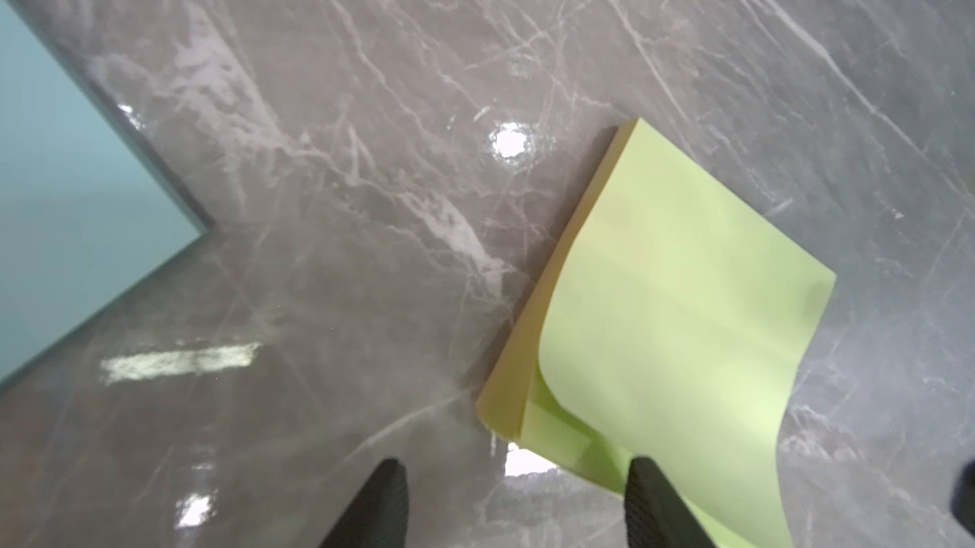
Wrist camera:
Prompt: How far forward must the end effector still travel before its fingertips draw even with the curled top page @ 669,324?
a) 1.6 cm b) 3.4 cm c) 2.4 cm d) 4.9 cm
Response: b)

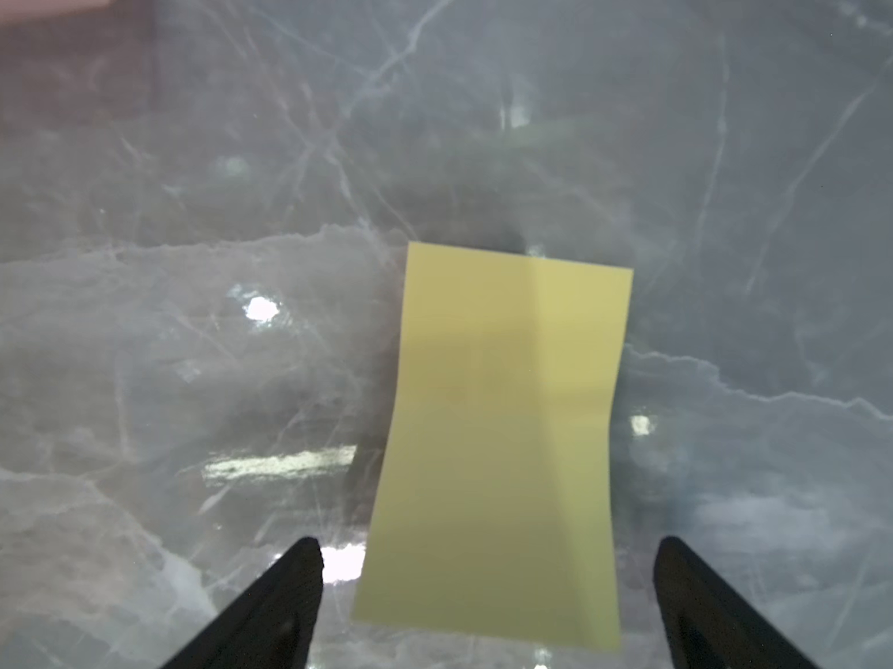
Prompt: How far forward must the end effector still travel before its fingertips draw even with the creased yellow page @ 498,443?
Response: 0.9 cm

